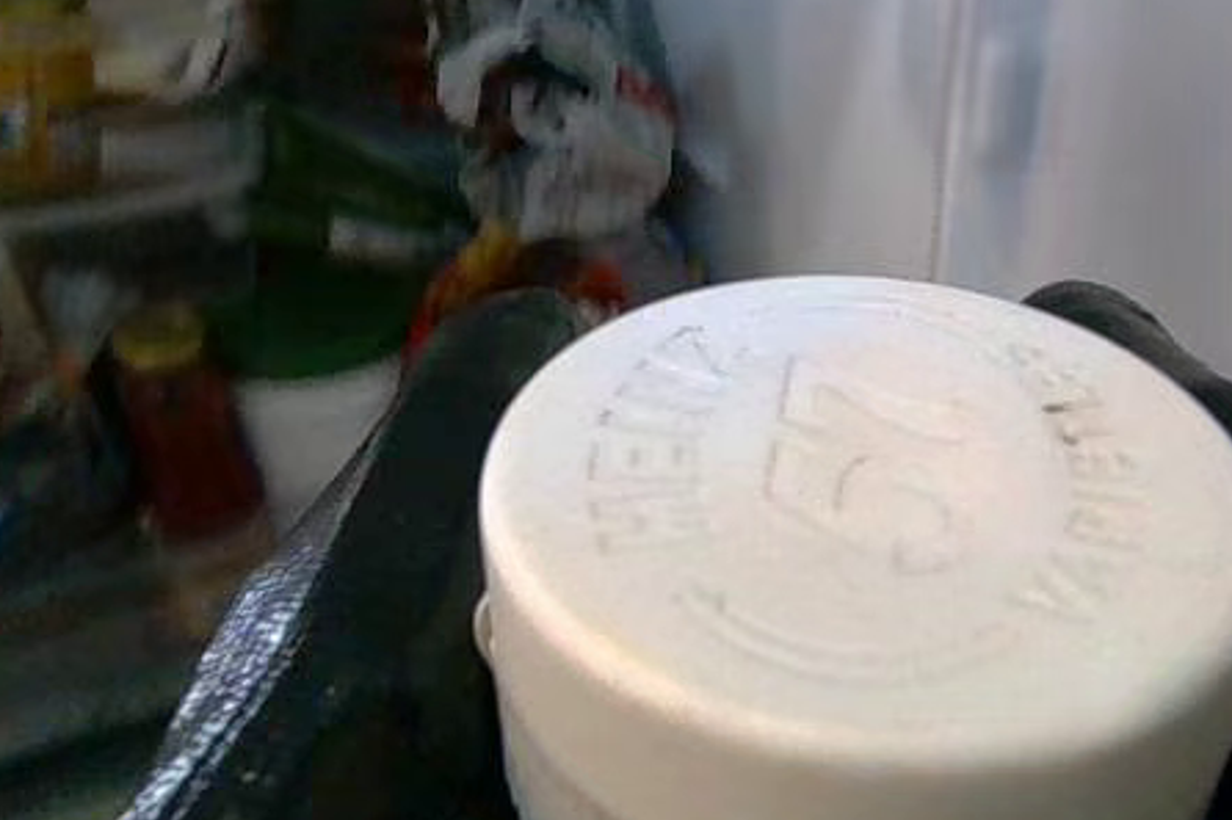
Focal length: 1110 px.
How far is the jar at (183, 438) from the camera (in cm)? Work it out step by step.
True size ≈ 10.8 cm
Opposite edges: (141, 311), (215, 533)
Apparent size = √((215 - 141)² + (533 - 311)²) = 234 px
Distance from the camera = focal length × true size / apparent size = 1110 × 10.8 / 234 = 51.2 cm
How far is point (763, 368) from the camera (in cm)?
6.6
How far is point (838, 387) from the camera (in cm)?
6.4
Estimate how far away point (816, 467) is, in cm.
6.0
